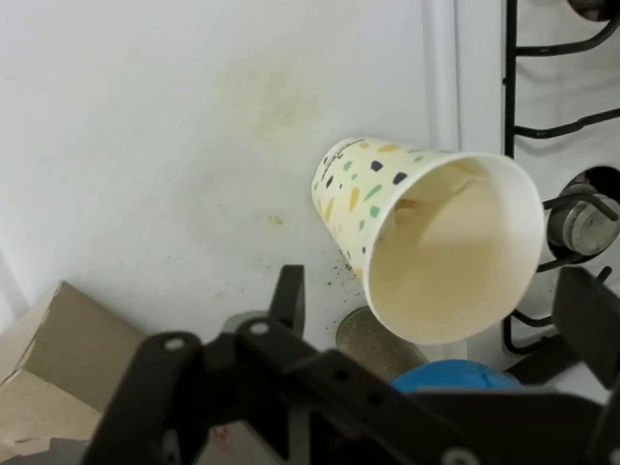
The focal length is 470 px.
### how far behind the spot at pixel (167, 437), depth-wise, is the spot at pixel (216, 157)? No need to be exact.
0.18 m

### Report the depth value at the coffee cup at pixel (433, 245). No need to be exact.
0.26 m

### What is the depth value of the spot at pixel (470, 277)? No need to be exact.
0.23 m

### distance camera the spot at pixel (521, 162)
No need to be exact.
0.39 m

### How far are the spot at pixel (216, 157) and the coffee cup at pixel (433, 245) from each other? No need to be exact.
0.13 m

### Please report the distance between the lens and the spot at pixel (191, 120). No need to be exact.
0.25 m

